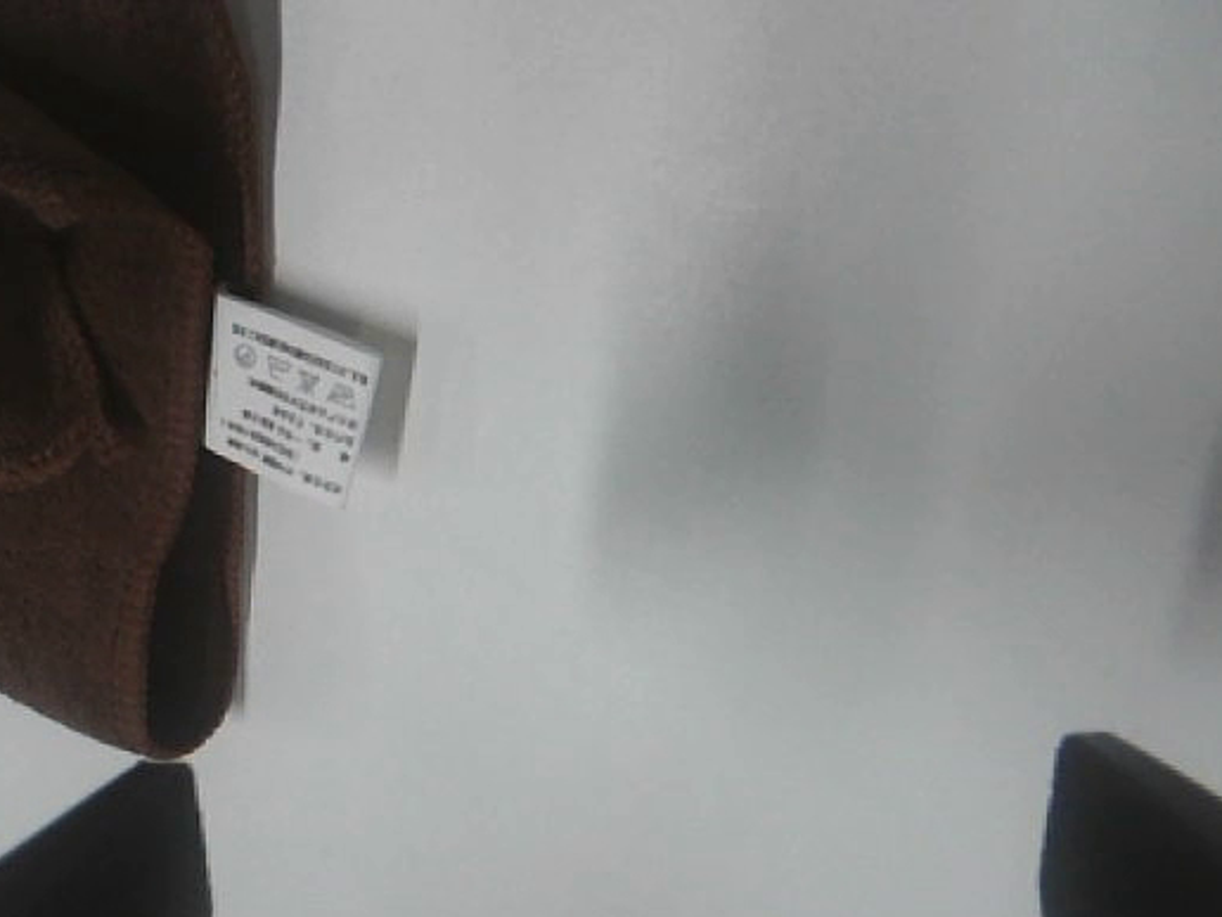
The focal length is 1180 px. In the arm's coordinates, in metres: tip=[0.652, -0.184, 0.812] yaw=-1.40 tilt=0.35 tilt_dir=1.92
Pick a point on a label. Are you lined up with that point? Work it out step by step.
Label: pixel (306, 396)
Going straight down, the gripper lands at: (735, 598)
Gap right in the picture ≈ -0.062 m
Gap up in the picture ≈ 0.025 m
Picture right, in the arm's axes = (cos(yaw), sin(yaw)) = (cos(-1.40), sin(-1.40)) = (0.170, -0.985)
Picture up, in the arm's axes = (-sin(yaw), cos(yaw)) = (0.985, 0.170)
Move = gap right × picture right + gap up × picture up = -0.062 × (0.170, -0.985) + 0.025 × (0.985, 0.170) = (0.014, 0.065) m
Goal = tip + move = (0.652, -0.184) + (0.014, 0.065) = (0.666, -0.119) m
Length of the move = √(0.014² + 0.065²) = 0.066 m
Lined up (within 0.02 m)? 0.066 ≥ 0.02, so no
